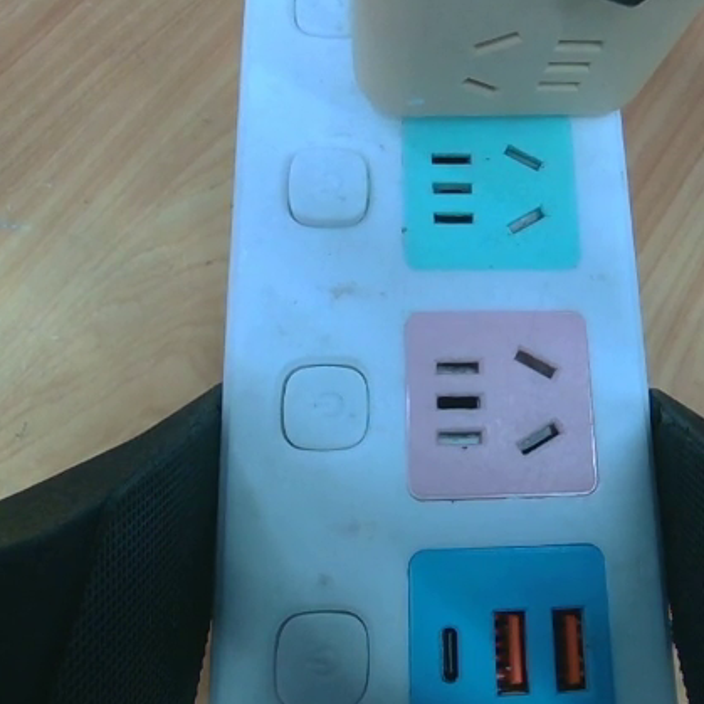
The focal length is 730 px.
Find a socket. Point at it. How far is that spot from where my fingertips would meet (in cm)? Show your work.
Where the fingertips would meet: at (447, 403), depth ≈ 14.9 cm
Socket: at (264, 289), depth ≈ 13.3 cm
Forward = object depth - fingertip depth = 13.3 - 14.9 = -1.6 cm
Right of the fingertips ≈ -3.3 cm
Down from the fingertips ≈ -2.3 cm
Straight-line distance = sqrt(forward^2 + right^2 + down^2) = sqrt((-1.6)^2 + (-3.3)^2 + (-2.3)^2) = 4.3 cm
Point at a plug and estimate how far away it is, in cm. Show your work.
Location: (483, 5)
Opposite edges: (351, 9), (699, 9)
Span in the image = 699 - 351 = 348 px
True span ≈ 5.5 cm
Distance = focal length * true span / span in the image = 730 * 5.5 / 348 = 11.5 cm
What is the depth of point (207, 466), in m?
0.121
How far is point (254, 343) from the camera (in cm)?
13.0
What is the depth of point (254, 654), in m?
0.117
